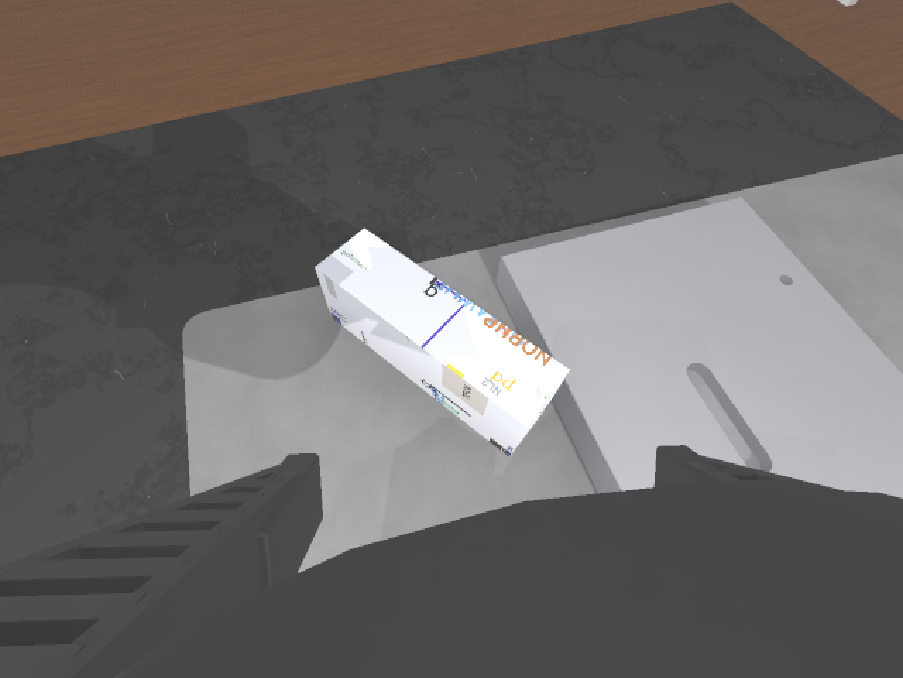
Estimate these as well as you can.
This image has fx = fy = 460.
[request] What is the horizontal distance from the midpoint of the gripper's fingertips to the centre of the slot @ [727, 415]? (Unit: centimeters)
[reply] about 14.8 centimetres
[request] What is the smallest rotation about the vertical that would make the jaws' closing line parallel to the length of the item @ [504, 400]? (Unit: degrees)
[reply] about 41°
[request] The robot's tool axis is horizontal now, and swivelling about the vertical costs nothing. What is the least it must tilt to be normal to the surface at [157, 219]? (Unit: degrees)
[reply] about 90°
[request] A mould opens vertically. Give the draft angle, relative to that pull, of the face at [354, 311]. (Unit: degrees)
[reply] about 0°
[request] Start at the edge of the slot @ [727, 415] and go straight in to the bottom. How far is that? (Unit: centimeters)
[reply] about 0.9 centimetres
